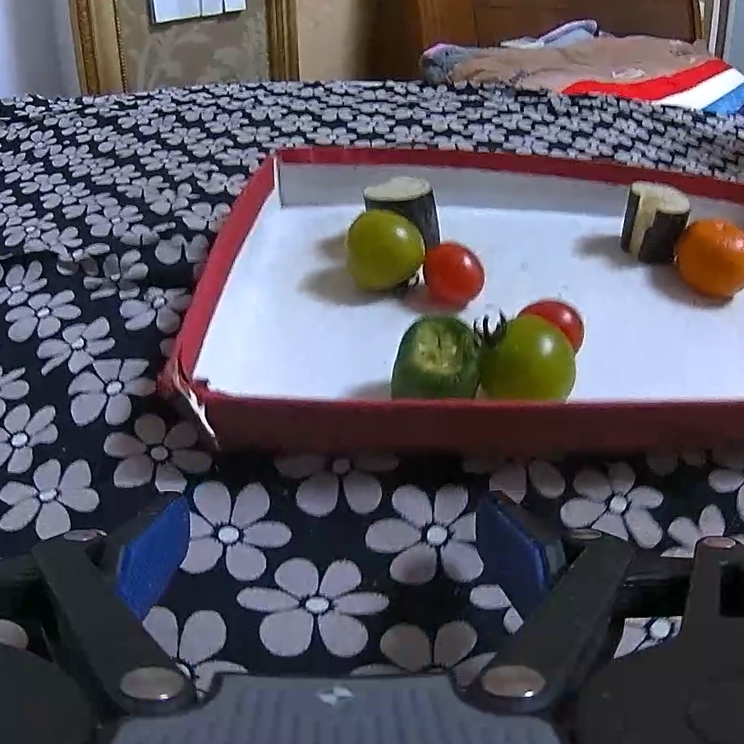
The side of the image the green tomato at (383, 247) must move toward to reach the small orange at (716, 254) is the right.
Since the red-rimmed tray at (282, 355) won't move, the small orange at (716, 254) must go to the left in the image to meet it.
